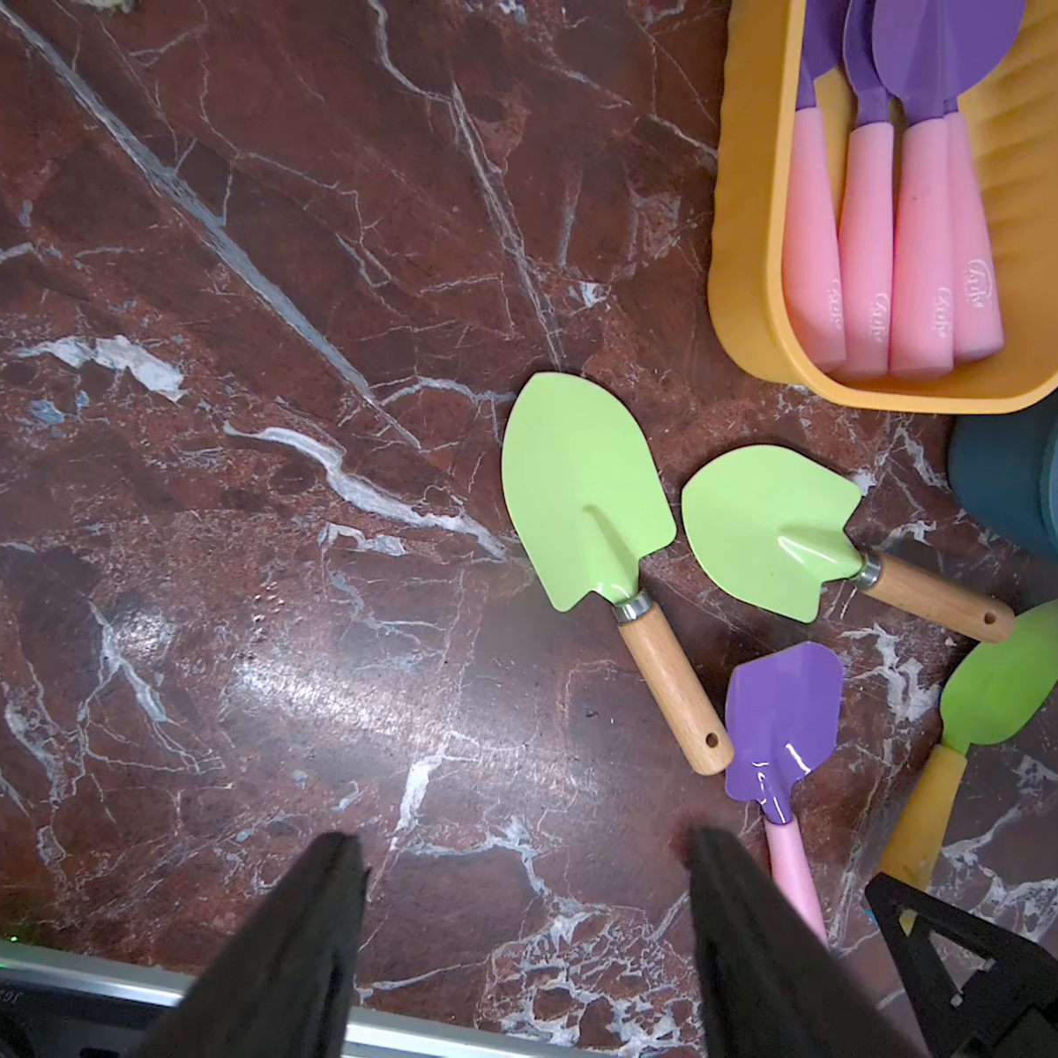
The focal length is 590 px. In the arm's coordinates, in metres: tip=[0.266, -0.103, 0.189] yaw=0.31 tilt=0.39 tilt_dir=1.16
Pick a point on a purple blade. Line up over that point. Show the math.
Purple blade: pixel (787, 689)
Spot straight below the gripper: (418, 571)
Error right in the picture ≈ 0.185 m
Error up in the picture ≈ -0.066 m
Picture right, in the arm's axes = (cos(yaw), sin(yaw)) = (cos(0.31), sin(0.31)) = (0.952, 0.305)
Picture up, in the arm's axes = (-sin(yaw), cos(yaw)) = (-0.305, 0.952)
Move = error right × picture right + error up × picture up = 0.185 × (0.952, 0.305) + (-0.066) × (-0.305, 0.952) = (0.196, -0.006) m
New position = tip + move = (0.266, -0.103) + (0.196, -0.006) = (0.462, -0.109) m
Distance to move = √(0.196² + (-0.006)²) = 0.196 m
Lined up to begin with (within 0.02 m)? 0.196 ≥ 0.02, so no
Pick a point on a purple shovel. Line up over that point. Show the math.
Purple shovel: pixel (941, 41)
Spot straight below the gripper: (418, 571)
Error right in the picture ≈ 0.225 m
Error up in the picture ≈ 0.210 m
Picture right, in the arm's axes = (cos(yaw), sin(yaw)) = (cos(0.31), sin(0.31)) = (0.952, 0.305)
Picture up, in the arm's axes = (-sin(yaw), cos(yaw)) = (-0.305, 0.952)
Move = error right × picture right + error up × picture up = 0.225 × (0.952, 0.305) + 0.210 × (-0.305, 0.952) = (0.150, 0.269) m
New position = tip + move = (0.266, -0.103) + (0.150, 0.269) = (0.416, 0.166) m
Distance to move = √(0.150² + 0.269²) = 0.308 m
Lined up to begin with (within 0.02 m)? 0.308 ≥ 0.02, so no
